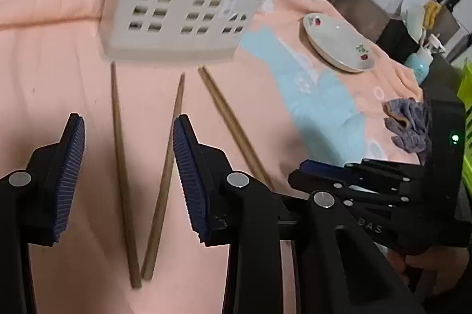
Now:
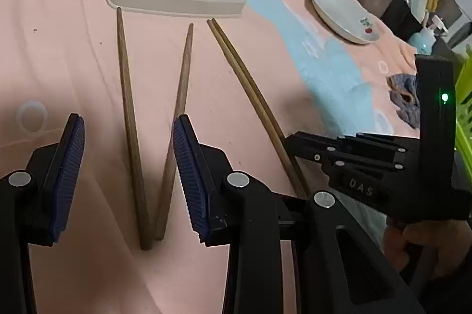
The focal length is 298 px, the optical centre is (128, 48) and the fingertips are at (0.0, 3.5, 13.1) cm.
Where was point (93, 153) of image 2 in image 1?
[89, 207]
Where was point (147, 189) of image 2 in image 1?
[138, 237]
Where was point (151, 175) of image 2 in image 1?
[141, 225]
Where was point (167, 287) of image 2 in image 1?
out of view
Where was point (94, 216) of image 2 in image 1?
[89, 260]
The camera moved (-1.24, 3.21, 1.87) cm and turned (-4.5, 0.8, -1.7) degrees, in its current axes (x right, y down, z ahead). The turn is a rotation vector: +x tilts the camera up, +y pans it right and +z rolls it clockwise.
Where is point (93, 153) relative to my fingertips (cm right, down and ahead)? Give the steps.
Match in image 1: (89, 207)
Lens distortion: too large to triangulate
Depth by eye ≈ 19.1 cm
Right of the camera ≈ -2.4 cm
Down from the camera ≈ 7.1 cm
Offset = (right, down, depth) − fingertips = (-2.4, 7.1, 19.1) − (0.0, 3.5, 13.1) = (-2.4, 3.6, 6.0) cm
Is that point where the fingertips would close? no
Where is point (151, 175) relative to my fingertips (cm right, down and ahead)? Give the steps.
Match in image 1: (141, 225)
Lens distortion: too large to triangulate
Depth by eye ≈ 19.0 cm
Right of the camera ≈ 1.6 cm
Down from the camera ≈ 8.7 cm
Offset = (right, down, depth) − fingertips = (1.6, 8.7, 19.0) − (0.0, 3.5, 13.1) = (1.6, 5.2, 5.9) cm
Is that point where the fingertips would close? no
